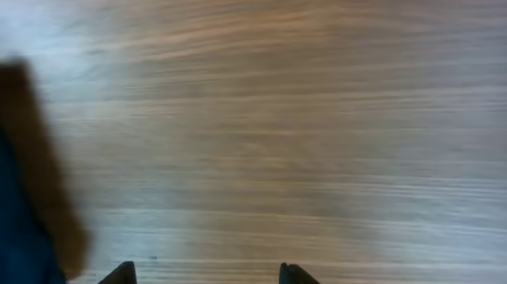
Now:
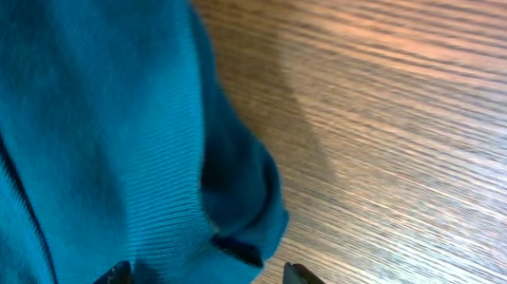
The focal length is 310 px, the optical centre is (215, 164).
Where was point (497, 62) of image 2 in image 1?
[213, 30]
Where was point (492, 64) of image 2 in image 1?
[212, 33]
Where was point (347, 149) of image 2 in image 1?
[160, 127]
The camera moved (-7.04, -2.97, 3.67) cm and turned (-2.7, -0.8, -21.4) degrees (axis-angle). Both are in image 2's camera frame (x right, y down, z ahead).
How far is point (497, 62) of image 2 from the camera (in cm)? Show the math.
Same point in image 1: (213, 30)
Lens distortion: small
Without the rotation = (213, 30) rotated by (2.7, 0.8, 21.4) degrees = (270, 22)
Parallax in x = 270 − 497 = -227 px
Pixels from centre = 270 − 215 = 55 px
Depth = (focal length × move right − pixels from centre × move ahead) / parallax = (310 × (-7.04) − 55 × 3.67) / (-227) = (-2182.4 − 201.85) / (-227) = -2384.25 / (-227) = 10.5 cm
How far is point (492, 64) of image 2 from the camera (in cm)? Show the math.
Same point in image 1: (212, 33)
Lens distortion: small
Without the rotation = (212, 33) rotated by (2.7, 0.8, 21.4) degrees = (268, 25)
Parallax in x = 268 − 492 = -224 px
Pixels from centre = 268 − 215 = 53 px
Depth = (focal length × move right − pixels from centre × move ahead) / parallax = (310 × (-7.04) − 53 × 3.67) / (-224) = (-2182.4 − 194.51) / (-224) = -2376.91 / (-224) = 10.6 cm
